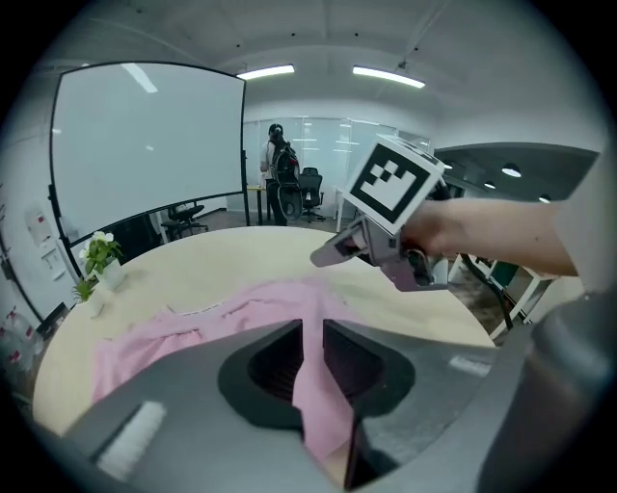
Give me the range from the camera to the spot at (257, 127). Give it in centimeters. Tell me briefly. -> Along the camera's viewing axis, the spot at (257, 127) is 277.1 centimeters out.
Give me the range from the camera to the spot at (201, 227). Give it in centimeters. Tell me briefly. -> Along the camera's viewing axis, the spot at (201, 227) is 252.7 centimeters out.
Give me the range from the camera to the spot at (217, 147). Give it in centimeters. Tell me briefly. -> Along the camera's viewing axis, the spot at (217, 147) is 74.0 centimeters out.
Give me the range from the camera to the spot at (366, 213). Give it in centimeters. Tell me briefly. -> Along the camera's viewing axis, the spot at (366, 213) is 12.5 centimeters out.
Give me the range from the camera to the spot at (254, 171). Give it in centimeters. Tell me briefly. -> Along the camera's viewing axis, the spot at (254, 171) is 326.3 centimeters out.
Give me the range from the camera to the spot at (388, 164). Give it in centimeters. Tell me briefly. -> Along the camera's viewing axis, the spot at (388, 164) is 10.0 centimeters out.
